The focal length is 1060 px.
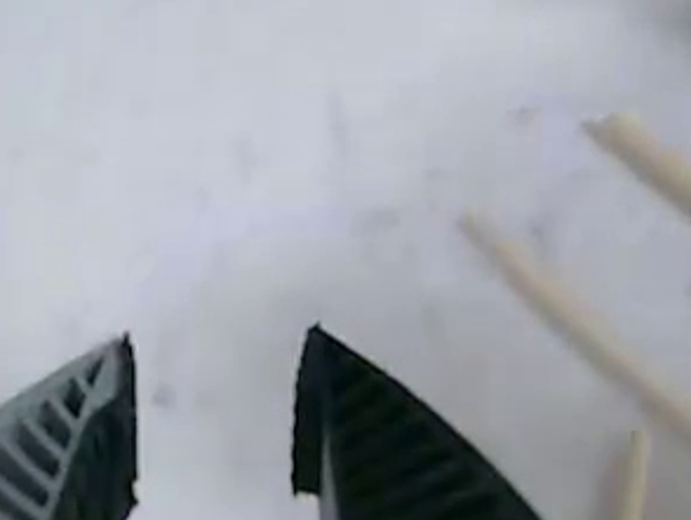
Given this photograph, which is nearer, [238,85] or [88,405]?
[88,405]

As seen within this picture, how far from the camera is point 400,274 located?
241 mm

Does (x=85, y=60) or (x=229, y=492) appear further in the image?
(x=85, y=60)

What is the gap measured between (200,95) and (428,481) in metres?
0.177

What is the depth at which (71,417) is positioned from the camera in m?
0.113

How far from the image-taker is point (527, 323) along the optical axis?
235 millimetres

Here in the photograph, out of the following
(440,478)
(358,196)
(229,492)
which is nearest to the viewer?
(440,478)

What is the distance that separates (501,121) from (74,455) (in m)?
0.177

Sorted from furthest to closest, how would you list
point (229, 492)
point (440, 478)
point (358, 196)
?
point (358, 196), point (229, 492), point (440, 478)

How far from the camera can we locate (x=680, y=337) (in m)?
0.234

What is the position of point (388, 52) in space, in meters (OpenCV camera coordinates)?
(0.011, -0.053, 0.274)

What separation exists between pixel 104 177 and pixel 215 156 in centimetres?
2.8

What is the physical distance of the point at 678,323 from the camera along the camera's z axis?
0.235 meters

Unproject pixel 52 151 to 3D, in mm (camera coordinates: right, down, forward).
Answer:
(-73, -27, 258)

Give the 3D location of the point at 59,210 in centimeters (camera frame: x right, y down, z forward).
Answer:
(-6.8, -1.1, 24.9)

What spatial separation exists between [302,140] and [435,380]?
0.226 ft

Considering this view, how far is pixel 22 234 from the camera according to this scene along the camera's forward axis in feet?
0.805

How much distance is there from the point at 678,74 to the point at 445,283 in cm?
8.3

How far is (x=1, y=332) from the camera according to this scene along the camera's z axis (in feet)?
0.762

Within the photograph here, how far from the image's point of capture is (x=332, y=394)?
12.4 centimetres

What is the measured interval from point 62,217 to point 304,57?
76 mm

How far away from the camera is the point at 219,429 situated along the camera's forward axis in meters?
0.222

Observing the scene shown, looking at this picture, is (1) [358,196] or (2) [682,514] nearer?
(2) [682,514]
